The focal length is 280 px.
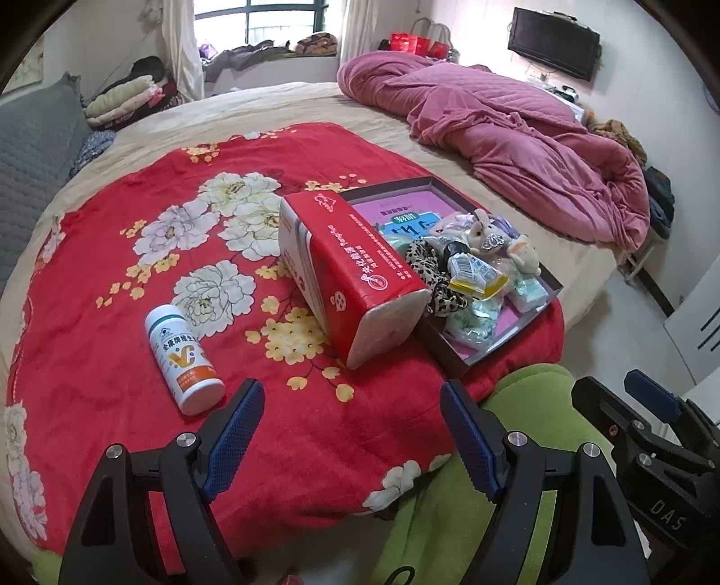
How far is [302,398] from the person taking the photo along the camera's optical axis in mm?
231

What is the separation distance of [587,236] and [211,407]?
76.2 cm

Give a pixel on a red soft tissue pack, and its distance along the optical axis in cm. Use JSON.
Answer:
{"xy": [351, 266], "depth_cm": 22.7}

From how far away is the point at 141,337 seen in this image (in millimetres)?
252

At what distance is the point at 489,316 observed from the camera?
27.7cm

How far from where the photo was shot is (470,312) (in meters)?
0.28

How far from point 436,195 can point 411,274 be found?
0.31m

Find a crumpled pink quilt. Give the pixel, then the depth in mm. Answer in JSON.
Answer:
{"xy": [518, 140], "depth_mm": 457}

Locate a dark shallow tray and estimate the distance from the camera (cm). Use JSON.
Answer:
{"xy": [455, 358], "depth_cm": 24.6}

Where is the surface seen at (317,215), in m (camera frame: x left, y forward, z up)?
(0.038, 0.267, 0.093)

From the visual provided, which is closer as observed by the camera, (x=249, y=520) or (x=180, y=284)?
(x=249, y=520)

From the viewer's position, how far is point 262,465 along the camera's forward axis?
18.9cm

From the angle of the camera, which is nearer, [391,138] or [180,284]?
[180,284]

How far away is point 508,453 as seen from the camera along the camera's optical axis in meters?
0.07

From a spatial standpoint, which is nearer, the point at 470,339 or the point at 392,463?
the point at 392,463

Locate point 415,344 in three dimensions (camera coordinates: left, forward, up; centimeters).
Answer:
(-6.3, 28.6, -3.8)

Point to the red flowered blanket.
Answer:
[113, 279]

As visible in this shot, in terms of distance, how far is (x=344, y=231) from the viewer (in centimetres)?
25.7

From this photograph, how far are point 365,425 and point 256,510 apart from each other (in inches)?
4.68

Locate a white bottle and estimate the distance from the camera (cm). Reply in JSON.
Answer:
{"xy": [182, 358], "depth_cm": 21.0}

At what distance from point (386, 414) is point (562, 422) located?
16.5 cm

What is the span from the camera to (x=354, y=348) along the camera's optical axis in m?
0.23
